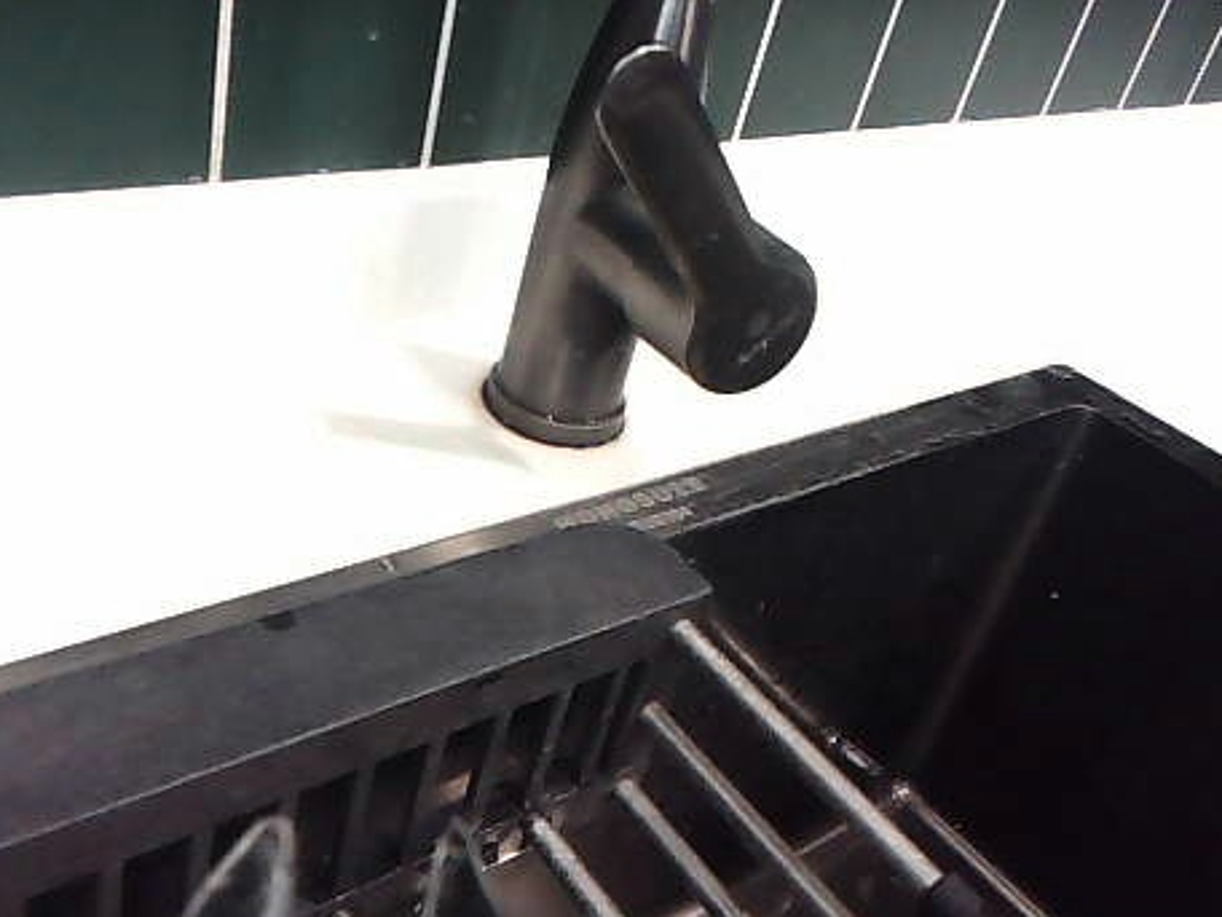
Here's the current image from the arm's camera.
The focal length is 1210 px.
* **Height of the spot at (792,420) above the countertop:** 0 millimetres.
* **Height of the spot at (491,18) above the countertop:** 105 millimetres.
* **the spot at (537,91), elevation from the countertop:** 79 millimetres.
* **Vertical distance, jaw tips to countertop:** 131 millimetres.
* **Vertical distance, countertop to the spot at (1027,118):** 53 millimetres.
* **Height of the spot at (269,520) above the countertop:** 0 millimetres.
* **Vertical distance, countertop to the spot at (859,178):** 38 millimetres.
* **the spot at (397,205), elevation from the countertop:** 48 millimetres.
